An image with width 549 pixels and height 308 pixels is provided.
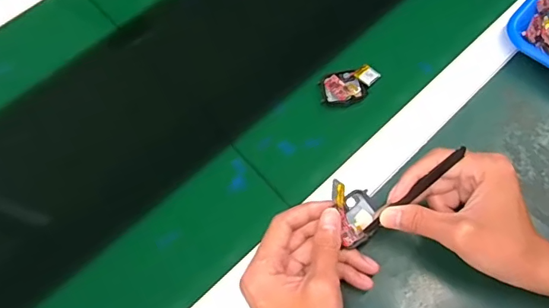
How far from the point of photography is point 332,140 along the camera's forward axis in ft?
1.485

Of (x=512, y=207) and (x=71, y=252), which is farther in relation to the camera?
(x=71, y=252)

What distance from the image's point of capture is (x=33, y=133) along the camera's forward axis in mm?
791

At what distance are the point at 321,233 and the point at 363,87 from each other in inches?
6.67

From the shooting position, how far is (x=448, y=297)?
0.374m

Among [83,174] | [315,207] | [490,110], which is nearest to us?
[315,207]

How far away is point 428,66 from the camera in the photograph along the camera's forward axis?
46.4 centimetres

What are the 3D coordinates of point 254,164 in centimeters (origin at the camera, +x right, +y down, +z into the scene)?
(-1.6, 1.0, 46.2)

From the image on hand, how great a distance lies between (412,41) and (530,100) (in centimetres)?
13.8

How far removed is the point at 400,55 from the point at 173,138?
1.833 feet

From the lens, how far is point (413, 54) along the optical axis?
470mm

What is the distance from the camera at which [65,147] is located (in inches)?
32.56

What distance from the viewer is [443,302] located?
37.4 cm

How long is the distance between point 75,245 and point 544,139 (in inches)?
29.67

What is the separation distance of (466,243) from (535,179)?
0.466 feet

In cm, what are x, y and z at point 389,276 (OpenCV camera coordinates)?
(10.0, 10.6, 39.2)

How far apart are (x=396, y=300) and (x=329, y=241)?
3.37 inches

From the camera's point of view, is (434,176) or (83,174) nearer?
(434,176)

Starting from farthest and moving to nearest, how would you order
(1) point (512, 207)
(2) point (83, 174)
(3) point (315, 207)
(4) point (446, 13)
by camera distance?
(2) point (83, 174) → (4) point (446, 13) → (3) point (315, 207) → (1) point (512, 207)

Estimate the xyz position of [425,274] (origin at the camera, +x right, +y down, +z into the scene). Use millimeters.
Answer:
(131, 104, 384)

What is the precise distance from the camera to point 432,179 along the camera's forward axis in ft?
1.114

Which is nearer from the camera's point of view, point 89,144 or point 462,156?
point 462,156

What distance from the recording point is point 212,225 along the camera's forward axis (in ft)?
1.489
